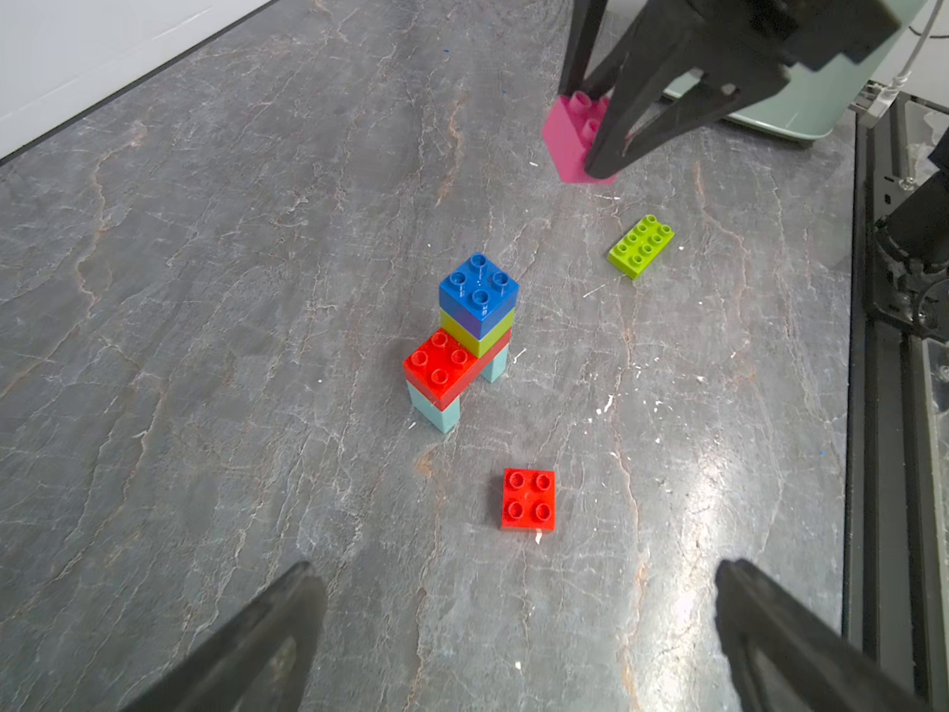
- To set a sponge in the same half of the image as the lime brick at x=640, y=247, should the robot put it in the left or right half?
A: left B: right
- B: right
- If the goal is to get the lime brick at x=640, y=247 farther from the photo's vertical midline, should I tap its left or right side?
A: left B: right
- A: left
